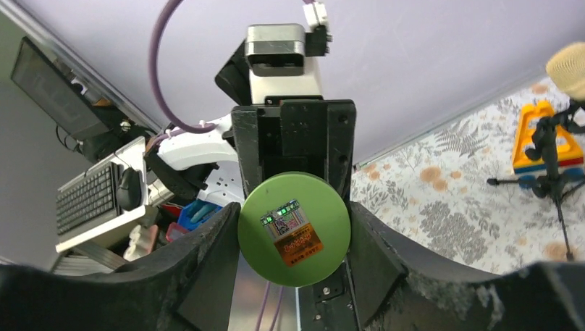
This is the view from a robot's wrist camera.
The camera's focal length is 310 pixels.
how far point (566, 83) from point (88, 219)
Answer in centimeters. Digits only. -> 99.1
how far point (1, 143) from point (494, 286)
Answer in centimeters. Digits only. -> 238.3
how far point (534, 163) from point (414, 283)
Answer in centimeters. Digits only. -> 60.9
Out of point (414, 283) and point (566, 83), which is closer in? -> point (414, 283)
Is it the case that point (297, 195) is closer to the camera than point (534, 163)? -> Yes
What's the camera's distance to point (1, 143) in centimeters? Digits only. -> 175.2
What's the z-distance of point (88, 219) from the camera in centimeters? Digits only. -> 82.0
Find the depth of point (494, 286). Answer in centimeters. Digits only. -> 4.2
